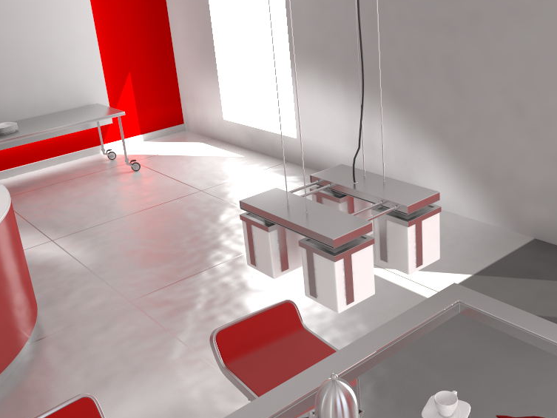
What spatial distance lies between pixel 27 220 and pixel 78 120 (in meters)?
1.24

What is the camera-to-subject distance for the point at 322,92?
634 centimetres

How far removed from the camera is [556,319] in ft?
12.8

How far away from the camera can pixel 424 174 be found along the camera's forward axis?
18.4 ft

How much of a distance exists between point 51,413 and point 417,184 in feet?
13.4

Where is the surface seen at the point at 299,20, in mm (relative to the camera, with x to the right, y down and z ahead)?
(200, -1829, 6283)

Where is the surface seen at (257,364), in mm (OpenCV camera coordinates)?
(-78, 592, 2538)

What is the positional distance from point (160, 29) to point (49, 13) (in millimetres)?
1505

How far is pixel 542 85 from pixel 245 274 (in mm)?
2495

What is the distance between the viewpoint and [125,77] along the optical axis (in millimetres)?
8110

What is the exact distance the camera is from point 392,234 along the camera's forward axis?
1356 millimetres

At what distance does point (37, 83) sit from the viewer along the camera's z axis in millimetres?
7194

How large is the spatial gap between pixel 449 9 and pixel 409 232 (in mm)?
4014

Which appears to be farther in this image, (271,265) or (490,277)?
(490,277)

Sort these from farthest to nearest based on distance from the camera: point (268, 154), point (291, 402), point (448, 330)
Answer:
point (268, 154) > point (448, 330) > point (291, 402)

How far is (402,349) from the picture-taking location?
2091 mm

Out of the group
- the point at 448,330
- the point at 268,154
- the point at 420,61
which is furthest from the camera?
the point at 268,154

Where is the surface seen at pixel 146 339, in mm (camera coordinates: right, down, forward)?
(-821, 807, 4156)

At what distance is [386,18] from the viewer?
5395mm

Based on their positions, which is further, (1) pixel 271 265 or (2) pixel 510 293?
(2) pixel 510 293

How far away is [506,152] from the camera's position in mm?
4864

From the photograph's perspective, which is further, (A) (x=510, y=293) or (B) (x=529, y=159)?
(B) (x=529, y=159)

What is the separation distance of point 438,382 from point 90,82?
650 centimetres
